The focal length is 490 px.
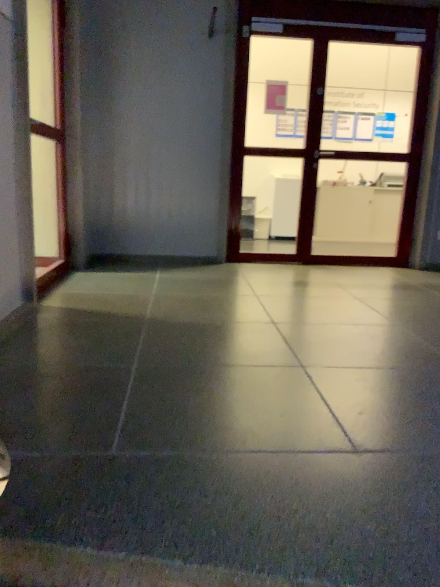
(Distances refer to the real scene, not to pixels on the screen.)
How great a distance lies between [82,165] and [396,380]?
3.37 metres

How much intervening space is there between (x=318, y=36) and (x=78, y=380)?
155 inches

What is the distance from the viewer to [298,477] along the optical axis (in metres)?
1.32

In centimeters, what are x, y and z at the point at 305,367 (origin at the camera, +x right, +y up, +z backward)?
(37, -35, -213)

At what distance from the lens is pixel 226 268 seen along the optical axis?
4.49 meters

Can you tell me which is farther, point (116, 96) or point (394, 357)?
point (116, 96)

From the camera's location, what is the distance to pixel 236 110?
4391mm

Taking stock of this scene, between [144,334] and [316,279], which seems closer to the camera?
[144,334]

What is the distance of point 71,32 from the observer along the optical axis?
12.2 ft

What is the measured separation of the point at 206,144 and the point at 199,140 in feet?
0.24

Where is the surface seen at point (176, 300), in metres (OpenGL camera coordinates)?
(-0.28, -0.09, -3.22)

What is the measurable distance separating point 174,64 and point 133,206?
1305mm

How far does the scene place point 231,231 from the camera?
4.68 meters

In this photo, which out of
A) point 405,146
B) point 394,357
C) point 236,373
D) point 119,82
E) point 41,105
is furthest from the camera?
point 405,146

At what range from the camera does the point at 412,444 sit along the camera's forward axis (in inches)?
59.6

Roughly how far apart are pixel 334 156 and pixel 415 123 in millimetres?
812

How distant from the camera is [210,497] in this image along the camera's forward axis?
1218mm

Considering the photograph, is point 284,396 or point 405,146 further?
point 405,146

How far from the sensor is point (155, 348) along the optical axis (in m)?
2.27

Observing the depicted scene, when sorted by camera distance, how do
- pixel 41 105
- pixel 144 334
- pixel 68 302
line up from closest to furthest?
pixel 144 334
pixel 68 302
pixel 41 105

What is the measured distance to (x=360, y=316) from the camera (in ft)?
9.77

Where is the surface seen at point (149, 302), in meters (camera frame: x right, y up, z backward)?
(-0.45, -0.10, -3.12)

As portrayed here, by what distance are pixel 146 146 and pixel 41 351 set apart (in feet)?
9.13
